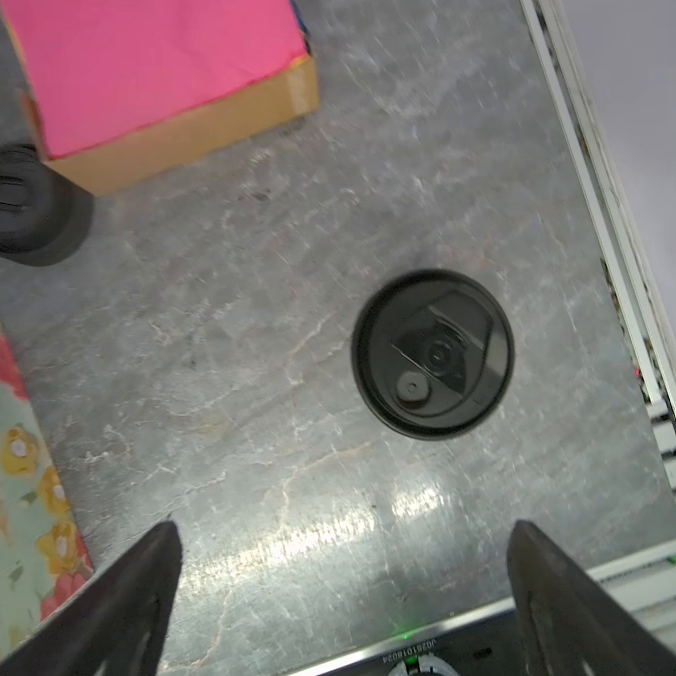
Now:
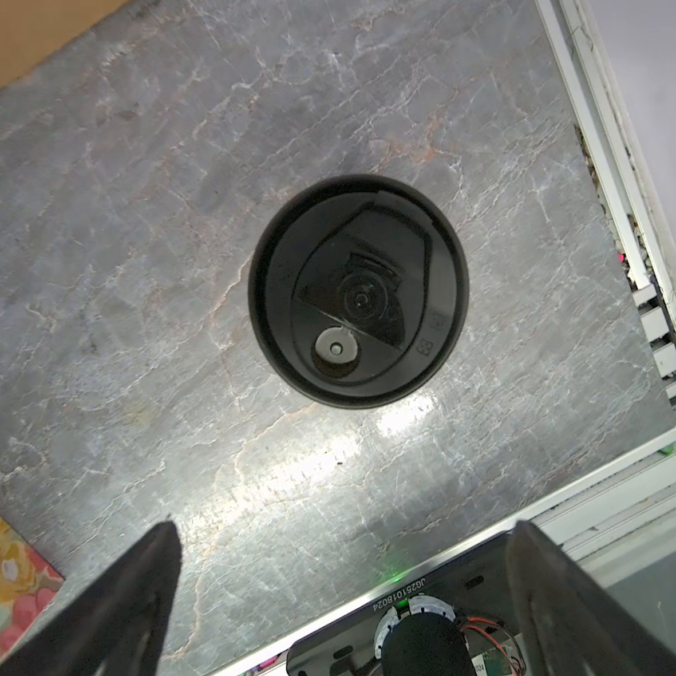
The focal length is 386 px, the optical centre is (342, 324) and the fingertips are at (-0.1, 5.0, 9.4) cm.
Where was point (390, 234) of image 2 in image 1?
[465, 313]
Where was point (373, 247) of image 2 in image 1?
[451, 320]
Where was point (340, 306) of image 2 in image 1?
[422, 356]
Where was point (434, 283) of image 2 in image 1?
[491, 354]
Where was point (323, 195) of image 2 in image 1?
[421, 280]
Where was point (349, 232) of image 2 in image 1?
[438, 305]
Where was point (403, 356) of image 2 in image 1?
[462, 402]
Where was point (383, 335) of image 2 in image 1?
[450, 383]
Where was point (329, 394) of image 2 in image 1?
[400, 421]
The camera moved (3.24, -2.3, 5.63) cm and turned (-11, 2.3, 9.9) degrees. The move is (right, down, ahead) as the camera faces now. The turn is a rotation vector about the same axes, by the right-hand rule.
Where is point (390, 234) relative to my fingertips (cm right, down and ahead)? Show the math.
In image 1: (465, 313)
Lens distortion: small
Without the rotation = (465, 313) rotated by (11, -2.3, -9.9) degrees = (441, 218)
Parallax in x = 441 − 390 = 51 px
Pixels from centre = 441 − 342 = 99 px
Depth = (focal length × move right − pixels from centre × move ahead) ÷ parallax = (386 × 3.24 − 99 × 5.63) ÷ 51 = (1250.64 − 557.37) ÷ 51 = 693.27 ÷ 51 = 13.6 cm
Right of the camera ≈ 1.7 cm
Down from the camera ≈ -3.0 cm
Offset = (right, down, depth) − fingertips = (1.7, -3.0, 13.6) − (-0.1, 5.0, 9.4) = (1.8, -8.0, 4.2) cm
Would closing now pinch that exact spot? no
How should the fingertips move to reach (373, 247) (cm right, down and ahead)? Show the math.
In image 1: (451, 320)
Lens distortion: small
Without the rotation = (451, 320) rotated by (11, -2.3, -9.9) degrees = (428, 228)
Parallax in x = 428 − 373 = 55 px
Pixels from centre = 428 − 342 = 86 px
Depth = (focal length × move right − pixels from centre × move ahead) ÷ parallax = (386 × 3.24 − 86 × 5.63) ÷ 55 = (1250.64 − 484.18) ÷ 55 = 766.46 ÷ 55 = 13.9 cm
Right of the camera ≈ 1.1 cm
Down from the camera ≈ -2.6 cm
Offset = (right, down, depth) − fingertips = (1.1, -2.6, 13.9) − (-0.1, 5.0, 9.4) = (1.2, -7.6, 4.5) cm
Would closing now pinch that exact spot? no
